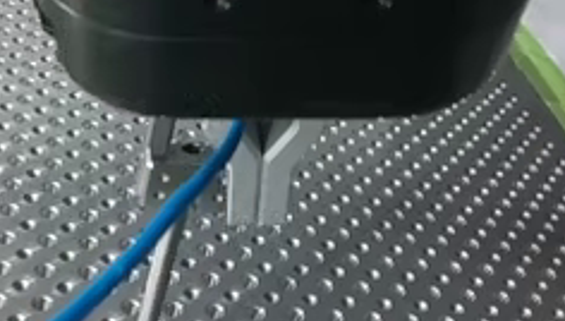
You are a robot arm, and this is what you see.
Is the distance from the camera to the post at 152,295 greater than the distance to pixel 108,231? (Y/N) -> N
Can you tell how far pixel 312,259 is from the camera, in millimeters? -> 391 mm
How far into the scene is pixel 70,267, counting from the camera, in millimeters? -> 336 mm
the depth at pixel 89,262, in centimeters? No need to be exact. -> 34 cm
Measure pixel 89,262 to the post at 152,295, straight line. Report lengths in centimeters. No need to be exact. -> 9 cm
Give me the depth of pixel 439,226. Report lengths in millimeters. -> 440 mm
